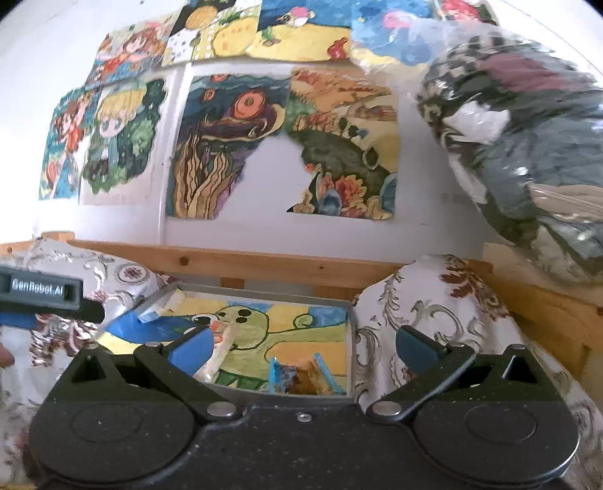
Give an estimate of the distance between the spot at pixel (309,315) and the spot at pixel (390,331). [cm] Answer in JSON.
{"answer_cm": 15.2}
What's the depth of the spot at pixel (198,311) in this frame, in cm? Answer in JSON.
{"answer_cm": 47.9}
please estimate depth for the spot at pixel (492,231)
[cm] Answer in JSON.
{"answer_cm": 60.2}
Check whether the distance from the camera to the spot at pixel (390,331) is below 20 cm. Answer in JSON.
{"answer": false}
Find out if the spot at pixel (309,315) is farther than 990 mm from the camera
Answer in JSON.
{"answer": false}
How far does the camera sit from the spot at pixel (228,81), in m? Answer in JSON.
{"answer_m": 0.565}
